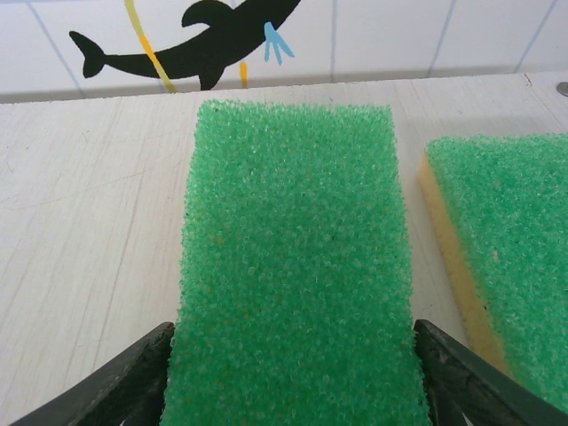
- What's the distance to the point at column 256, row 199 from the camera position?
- About 105 millimetres.
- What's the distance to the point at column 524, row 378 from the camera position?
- About 84 millimetres.
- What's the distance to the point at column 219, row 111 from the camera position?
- About 123 millimetres.
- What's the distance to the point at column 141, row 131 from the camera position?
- About 171 millimetres.
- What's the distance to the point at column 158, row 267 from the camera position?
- About 125 millimetres.
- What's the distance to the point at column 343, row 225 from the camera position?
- About 103 millimetres.
